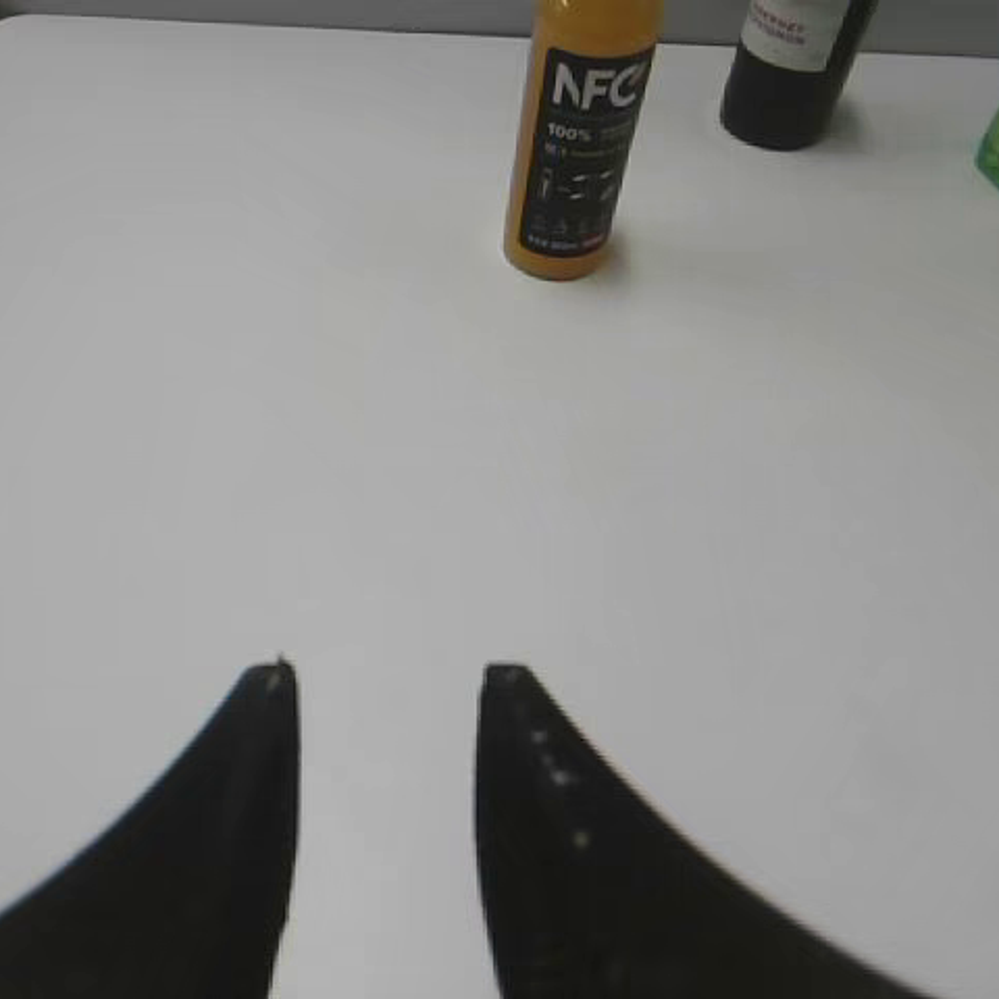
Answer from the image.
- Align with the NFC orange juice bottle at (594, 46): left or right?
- In the photo, the NFC orange juice bottle at (594, 46) is found to the right of the gripper.
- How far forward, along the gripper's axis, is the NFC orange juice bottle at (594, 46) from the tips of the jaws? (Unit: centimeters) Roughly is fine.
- Along where the gripper points, the separation between its tips and the NFC orange juice bottle at (594, 46) is 35 centimeters.
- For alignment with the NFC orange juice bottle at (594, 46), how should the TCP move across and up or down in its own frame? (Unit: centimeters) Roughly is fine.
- To center the NFC orange juice bottle at (594, 46) on the tool axis, the gripper moves 9 centimeters right and 9 centimeters up.
